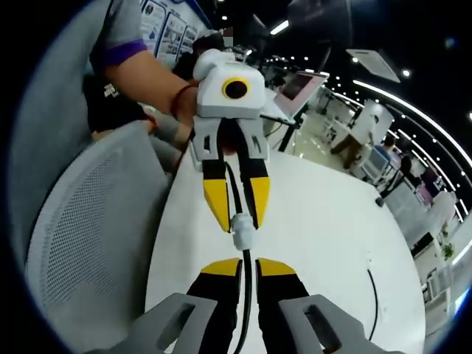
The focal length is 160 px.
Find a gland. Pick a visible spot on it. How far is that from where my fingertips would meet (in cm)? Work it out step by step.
Where the fingertips would meet: at (248, 255), depth ≈ 12.5 cm
Gland: at (243, 231), depth ≈ 13.3 cm
Forward = object depth − fingertip depth = 13.3 − 12.5 = 0.8 cm
Right of the fingertips ≈ -0.5 cm
Down from the fingertips ≈ -2.1 cm
Total distance = √(forward² + right² + down²) = √(0.8² + (-0.5)² + (-2.1)²) = 2.3 cm
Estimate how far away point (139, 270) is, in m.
0.19
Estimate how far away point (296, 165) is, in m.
0.62
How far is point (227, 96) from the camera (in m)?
0.15
